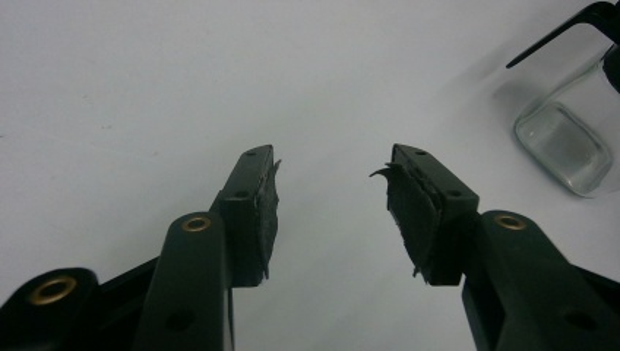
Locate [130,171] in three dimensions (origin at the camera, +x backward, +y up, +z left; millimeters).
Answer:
(-172, 2, 98)

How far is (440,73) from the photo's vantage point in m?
0.24

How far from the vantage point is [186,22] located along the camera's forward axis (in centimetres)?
21.8

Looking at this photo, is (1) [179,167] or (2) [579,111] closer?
(1) [179,167]

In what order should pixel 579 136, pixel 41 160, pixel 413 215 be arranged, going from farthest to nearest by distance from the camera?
pixel 579 136 > pixel 41 160 > pixel 413 215

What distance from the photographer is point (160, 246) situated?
16.0 centimetres

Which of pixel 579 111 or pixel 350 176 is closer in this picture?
pixel 350 176

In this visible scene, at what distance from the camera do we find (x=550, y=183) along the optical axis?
21.7 centimetres

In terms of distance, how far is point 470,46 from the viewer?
0.843 feet

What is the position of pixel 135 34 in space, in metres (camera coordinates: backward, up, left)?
(-0.207, 0.093, 0.115)

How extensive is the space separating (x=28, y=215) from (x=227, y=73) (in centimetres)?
13.1

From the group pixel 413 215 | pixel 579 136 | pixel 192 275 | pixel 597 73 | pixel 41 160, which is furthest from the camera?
pixel 597 73

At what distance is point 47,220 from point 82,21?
0.435 feet

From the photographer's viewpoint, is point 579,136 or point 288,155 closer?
point 288,155

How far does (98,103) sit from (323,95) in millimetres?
136

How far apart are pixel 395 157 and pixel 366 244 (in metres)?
0.08

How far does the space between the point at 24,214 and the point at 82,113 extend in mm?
61

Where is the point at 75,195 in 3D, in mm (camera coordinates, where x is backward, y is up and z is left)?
(-163, -10, 121)

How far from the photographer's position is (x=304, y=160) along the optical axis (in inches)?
7.58

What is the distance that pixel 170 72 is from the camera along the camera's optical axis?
20.0 centimetres

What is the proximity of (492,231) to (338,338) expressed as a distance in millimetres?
114

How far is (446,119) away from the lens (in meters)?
0.22

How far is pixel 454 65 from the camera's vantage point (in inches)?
9.66
